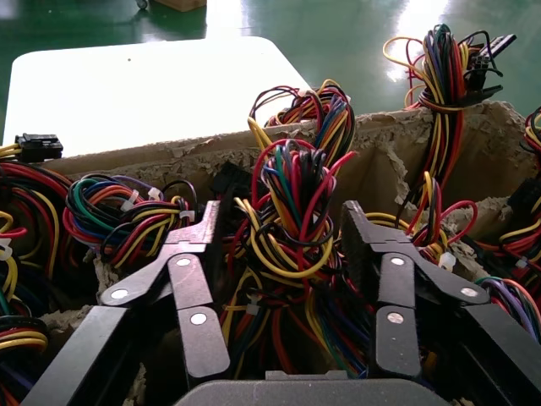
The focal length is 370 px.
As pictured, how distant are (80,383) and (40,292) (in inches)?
5.63

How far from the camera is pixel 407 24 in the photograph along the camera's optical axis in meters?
2.806

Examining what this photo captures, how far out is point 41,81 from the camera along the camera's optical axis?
2.253ft

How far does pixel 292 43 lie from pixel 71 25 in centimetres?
139.2

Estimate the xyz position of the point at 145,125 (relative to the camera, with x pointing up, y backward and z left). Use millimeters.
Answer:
(133, -629, 216)

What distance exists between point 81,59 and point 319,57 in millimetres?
1804

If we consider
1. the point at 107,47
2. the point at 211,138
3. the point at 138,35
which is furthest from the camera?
the point at 138,35

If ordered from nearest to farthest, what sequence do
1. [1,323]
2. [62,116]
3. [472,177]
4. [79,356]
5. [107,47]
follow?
[79,356] → [1,323] → [472,177] → [62,116] → [107,47]

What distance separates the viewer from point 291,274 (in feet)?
0.494

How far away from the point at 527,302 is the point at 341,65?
7.648 feet

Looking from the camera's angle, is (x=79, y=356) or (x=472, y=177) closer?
(x=79, y=356)

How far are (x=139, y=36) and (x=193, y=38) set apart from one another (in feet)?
1.067

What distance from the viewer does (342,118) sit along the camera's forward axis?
0.221m

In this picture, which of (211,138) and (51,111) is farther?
(51,111)

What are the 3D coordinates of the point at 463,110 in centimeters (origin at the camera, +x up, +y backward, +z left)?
(6.3, -25.6, -13.2)

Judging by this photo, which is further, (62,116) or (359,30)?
(359,30)

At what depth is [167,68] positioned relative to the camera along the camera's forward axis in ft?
2.516

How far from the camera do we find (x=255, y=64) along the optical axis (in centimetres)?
81.5

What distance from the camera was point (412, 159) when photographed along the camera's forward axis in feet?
0.872

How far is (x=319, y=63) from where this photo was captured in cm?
225.2

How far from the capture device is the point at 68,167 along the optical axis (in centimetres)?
18.6

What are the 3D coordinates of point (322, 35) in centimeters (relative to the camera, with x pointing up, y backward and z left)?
(114.5, -253.2, -35.2)

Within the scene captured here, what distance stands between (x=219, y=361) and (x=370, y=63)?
2.509 meters
